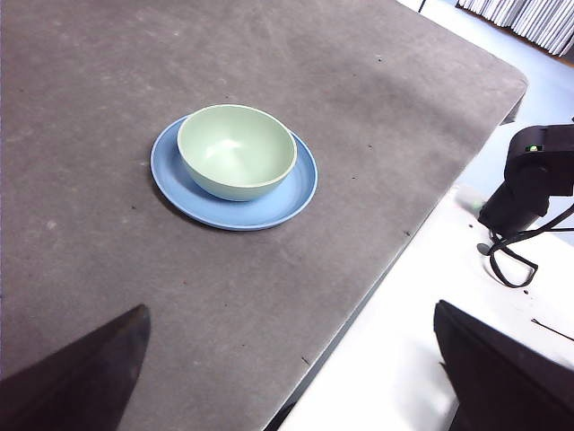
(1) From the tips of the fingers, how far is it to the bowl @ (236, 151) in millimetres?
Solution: 427mm
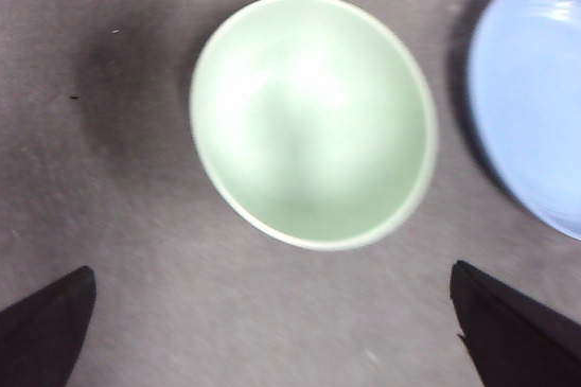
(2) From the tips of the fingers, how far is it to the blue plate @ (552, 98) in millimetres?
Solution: 325mm
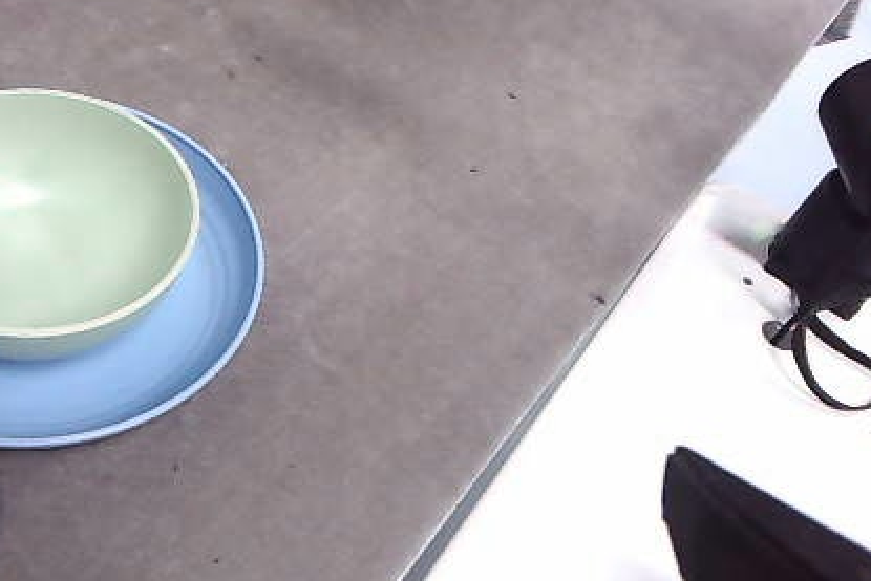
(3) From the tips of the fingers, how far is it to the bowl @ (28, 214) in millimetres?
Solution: 374mm
